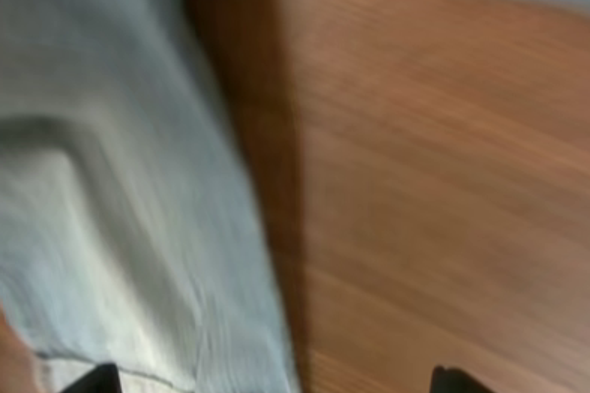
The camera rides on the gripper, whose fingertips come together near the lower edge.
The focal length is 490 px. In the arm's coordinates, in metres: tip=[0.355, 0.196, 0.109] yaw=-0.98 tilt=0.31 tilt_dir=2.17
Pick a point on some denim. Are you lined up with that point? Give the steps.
Denim: at (48, 180)
Going straight down, the gripper lands at: (378, 175)
Offset right in the picture ≈ -0.173 m
Offset up in the picture ≈ -0.023 m
Picture right, in the arm's axes = (cos(yaw), sin(yaw)) = (cos(-0.98), sin(-0.98)) = (0.557, -0.830)
Picture up, in the arm's axes = (-sin(yaw), cos(yaw)) = (0.830, 0.557)
Move = offset right * picture right + offset up * picture up = -0.173 * (0.557, -0.830) + (-0.023) * (0.830, 0.557) = (-0.115, 0.131) m
New position = tip + move = (0.355, 0.196) + (-0.115, 0.131) = (0.240, 0.327) m
Distance to move = sqrt((-0.115)^2 + 0.131^2) = 0.174 m
Lined up (within 0.02 m)? 0.174 >= 0.02, so no
